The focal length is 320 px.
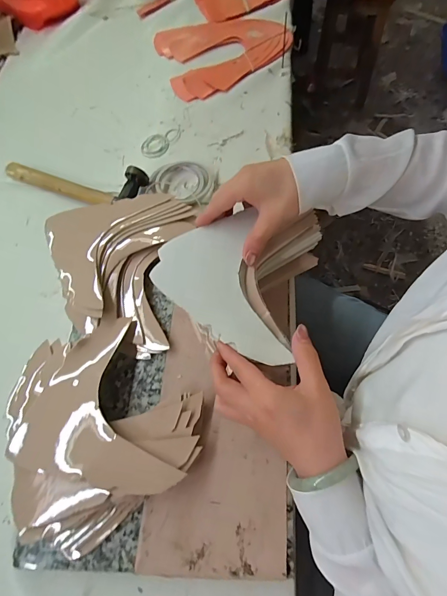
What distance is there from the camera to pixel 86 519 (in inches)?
12.38

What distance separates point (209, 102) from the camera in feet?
2.052

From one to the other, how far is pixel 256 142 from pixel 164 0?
1.770 feet

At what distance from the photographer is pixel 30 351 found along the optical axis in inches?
17.90

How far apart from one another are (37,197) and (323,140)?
1417mm

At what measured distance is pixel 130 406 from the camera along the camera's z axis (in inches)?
14.98

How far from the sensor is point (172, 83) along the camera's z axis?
2.203 feet

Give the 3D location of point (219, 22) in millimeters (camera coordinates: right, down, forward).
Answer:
(0, -610, 743)

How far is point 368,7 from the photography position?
1.253m

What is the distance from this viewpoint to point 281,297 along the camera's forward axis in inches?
15.98

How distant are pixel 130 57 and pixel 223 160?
14.42 inches

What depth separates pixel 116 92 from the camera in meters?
0.679

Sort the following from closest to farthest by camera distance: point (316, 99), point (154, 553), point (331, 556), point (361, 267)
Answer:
point (331, 556) → point (154, 553) → point (361, 267) → point (316, 99)

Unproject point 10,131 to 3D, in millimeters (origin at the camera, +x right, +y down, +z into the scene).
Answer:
(-387, -306, 659)

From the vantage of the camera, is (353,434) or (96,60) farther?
(96,60)

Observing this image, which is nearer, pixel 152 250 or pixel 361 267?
pixel 152 250

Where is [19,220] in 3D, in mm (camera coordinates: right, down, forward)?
(-315, -120, 550)

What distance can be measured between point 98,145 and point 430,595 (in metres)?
0.727

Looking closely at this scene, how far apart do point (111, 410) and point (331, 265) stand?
1049mm

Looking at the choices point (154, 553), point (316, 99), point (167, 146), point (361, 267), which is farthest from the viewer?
point (316, 99)

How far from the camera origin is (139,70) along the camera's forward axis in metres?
0.704

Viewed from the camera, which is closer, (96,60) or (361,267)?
(96,60)

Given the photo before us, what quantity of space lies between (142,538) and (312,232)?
383 mm
